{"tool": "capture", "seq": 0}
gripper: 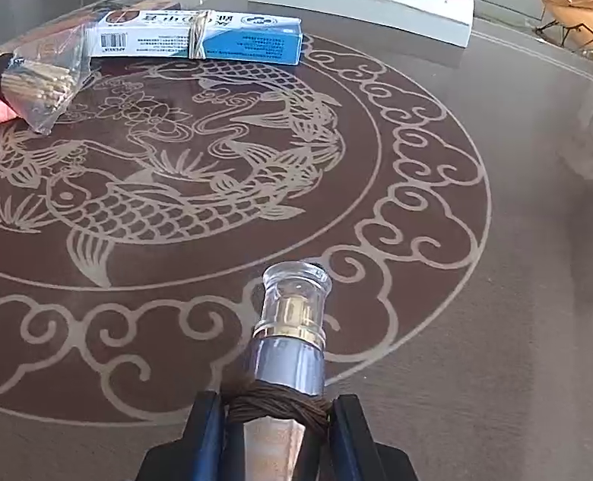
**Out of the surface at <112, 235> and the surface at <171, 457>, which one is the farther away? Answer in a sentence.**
Of the surface at <112, 235> and the surface at <171, 457>, the one farther from the camera is the surface at <112, 235>.

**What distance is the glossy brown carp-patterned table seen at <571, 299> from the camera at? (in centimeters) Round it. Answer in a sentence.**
The distance from the camera to the glossy brown carp-patterned table seen at <571, 299> comes out to 17cm.

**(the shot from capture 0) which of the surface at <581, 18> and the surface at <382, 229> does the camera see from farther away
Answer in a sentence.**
Looking at the surface at <581, 18> and the surface at <382, 229>, the one further back is the surface at <581, 18>.

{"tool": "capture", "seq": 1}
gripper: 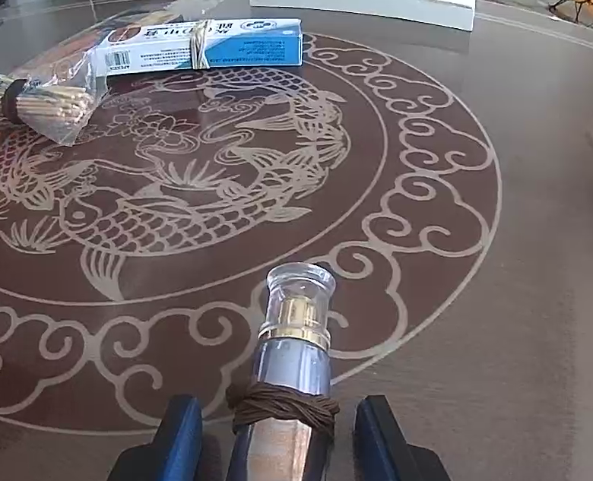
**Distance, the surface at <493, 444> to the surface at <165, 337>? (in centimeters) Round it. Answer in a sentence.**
A string stretched from the surface at <493, 444> to the surface at <165, 337> would measure 11cm.

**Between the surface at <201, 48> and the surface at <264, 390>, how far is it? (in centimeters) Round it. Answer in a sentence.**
Measured point to point, the surface at <264, 390> and the surface at <201, 48> are 24cm apart.

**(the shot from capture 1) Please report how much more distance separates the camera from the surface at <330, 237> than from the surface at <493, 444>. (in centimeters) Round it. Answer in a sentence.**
The difference in camera distance, the surface at <330, 237> minus the surface at <493, 444>, is 6cm.

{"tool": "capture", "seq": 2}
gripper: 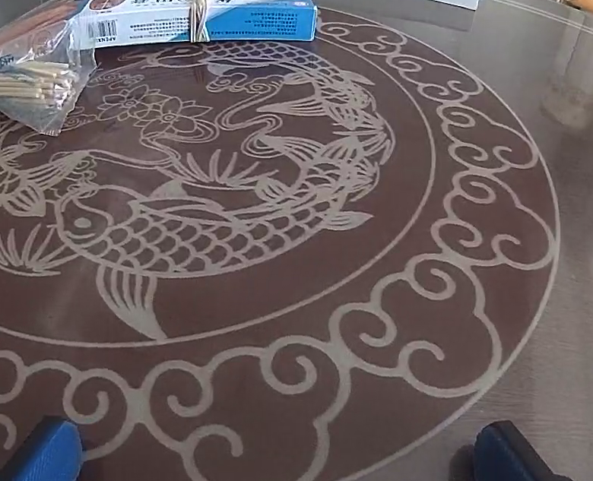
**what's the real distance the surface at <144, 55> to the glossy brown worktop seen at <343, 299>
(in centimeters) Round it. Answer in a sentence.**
The surface at <144, 55> and the glossy brown worktop seen at <343, 299> are 19cm apart.

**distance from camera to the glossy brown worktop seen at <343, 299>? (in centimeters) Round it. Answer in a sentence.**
The glossy brown worktop seen at <343, 299> is at a depth of 14cm.

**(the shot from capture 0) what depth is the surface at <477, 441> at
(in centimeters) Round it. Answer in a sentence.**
The distance from the camera to the surface at <477, 441> is 12cm.

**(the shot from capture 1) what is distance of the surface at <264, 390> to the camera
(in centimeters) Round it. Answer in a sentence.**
The surface at <264, 390> has a depth from the camera of 11cm.

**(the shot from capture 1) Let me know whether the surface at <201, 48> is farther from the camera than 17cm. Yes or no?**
yes

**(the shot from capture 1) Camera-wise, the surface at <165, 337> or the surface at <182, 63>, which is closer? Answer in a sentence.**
Looking at the surface at <165, 337> and the surface at <182, 63>, what sits nearer the lens is the surface at <165, 337>.

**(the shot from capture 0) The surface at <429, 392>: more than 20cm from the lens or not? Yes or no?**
no

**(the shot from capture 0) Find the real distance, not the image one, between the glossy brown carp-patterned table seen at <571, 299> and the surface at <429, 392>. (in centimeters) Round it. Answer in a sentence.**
The distance of the glossy brown carp-patterned table seen at <571, 299> from the surface at <429, 392> is about 8cm.

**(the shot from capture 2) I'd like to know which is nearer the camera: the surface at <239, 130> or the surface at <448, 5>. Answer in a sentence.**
Of the surface at <448, 5> and the surface at <239, 130>, the one nearer the lens is the surface at <239, 130>.

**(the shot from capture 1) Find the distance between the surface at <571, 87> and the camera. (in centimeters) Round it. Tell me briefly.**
The surface at <571, 87> sits 28cm from the camera.

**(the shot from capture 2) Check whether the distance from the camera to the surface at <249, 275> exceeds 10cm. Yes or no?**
yes

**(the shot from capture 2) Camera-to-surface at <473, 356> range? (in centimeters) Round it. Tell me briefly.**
The surface at <473, 356> sits 13cm from the camera.

